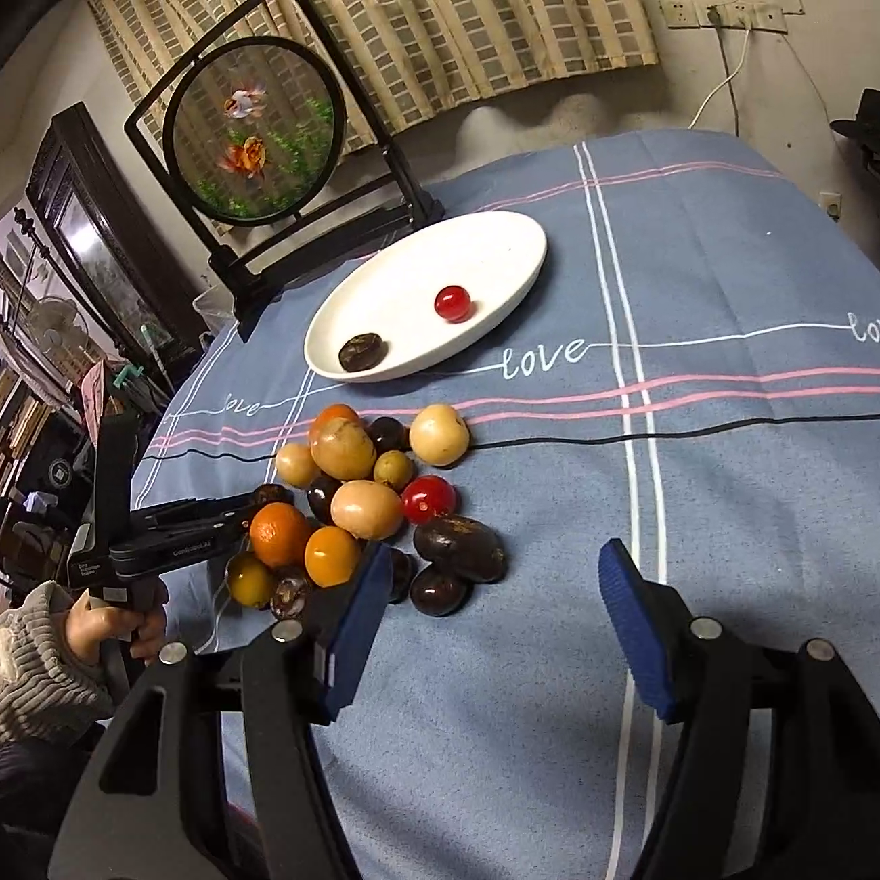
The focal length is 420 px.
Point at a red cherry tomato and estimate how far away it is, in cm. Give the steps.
Position in the image: (429, 496)
Opposite edges: (403, 506), (453, 488)
Size in pixels = √((453 - 403)² + (506 - 488)²) = 53 px
Real size ≈ 3.0 cm
Depth = focal length × real size / size in pixels = 420 × 3.0 / 53 = 23.8 cm
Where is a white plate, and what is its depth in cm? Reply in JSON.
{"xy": [493, 252], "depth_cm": 40.4}
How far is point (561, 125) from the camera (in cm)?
85.7
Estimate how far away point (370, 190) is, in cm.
46.4
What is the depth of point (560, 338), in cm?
29.2
